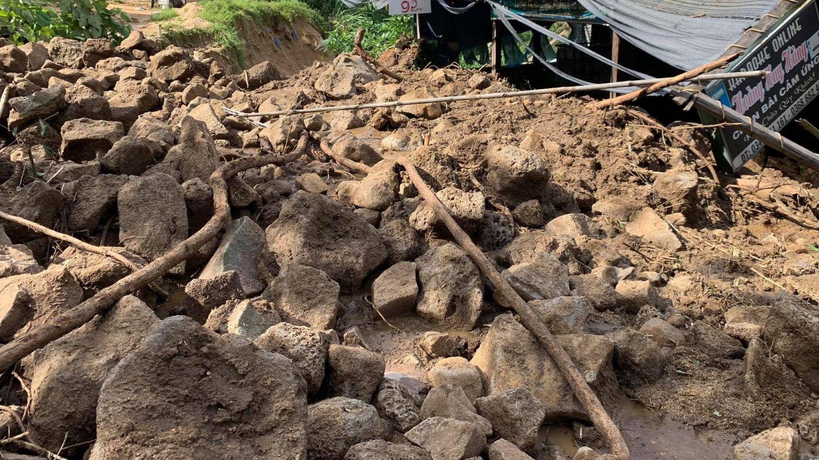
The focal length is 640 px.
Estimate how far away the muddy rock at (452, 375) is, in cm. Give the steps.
Opposite edges: (428, 371), (482, 394)
Physical size ≈ 23.5 cm
Apparent size = √((482 - 428)² + (394 - 371)²) = 59 px
Distance from the camera = focal length · physical size / apparent size = 640 · 23.5 / 59 = 254.9 cm
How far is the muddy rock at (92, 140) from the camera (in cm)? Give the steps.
Opposite edges: (60, 134), (124, 134)
Physical size ≈ 40.2 cm
Apparent size = 124 - 60 = 64 px
Distance from the camera = focal length · physical size / apparent size = 640 · 40.2 / 64 = 402.0 cm
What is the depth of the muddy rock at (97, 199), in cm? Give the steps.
Opposite edges: (68, 229), (127, 176)
Physical size ≈ 40.8 cm
Apparent size = √((127 - 68)² + (229 - 176)²) = 79 px
Distance from the camera = focal length · physical size / apparent size = 640 · 40.8 / 79 = 330.5 cm
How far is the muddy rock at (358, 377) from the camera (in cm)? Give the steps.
Opposite edges: (326, 373), (384, 373)
Physical size ≈ 20.1 cm
Apparent size = 384 - 326 = 58 px
Distance from the camera = focal length · physical size / apparent size = 640 · 20.1 / 58 = 221.8 cm
